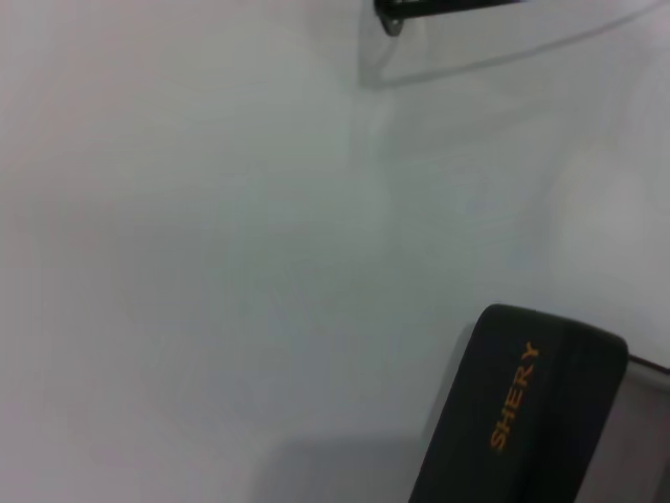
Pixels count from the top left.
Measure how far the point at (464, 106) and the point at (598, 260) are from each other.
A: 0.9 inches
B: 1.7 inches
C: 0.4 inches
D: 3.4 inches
D

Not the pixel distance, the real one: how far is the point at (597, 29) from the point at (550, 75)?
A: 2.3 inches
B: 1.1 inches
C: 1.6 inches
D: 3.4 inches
B

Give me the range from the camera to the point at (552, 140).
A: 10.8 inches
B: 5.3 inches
A

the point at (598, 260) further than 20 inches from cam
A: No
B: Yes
A

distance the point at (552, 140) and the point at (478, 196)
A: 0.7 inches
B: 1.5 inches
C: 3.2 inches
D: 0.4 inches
B

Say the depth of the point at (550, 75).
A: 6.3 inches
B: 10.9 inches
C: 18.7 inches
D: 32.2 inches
B

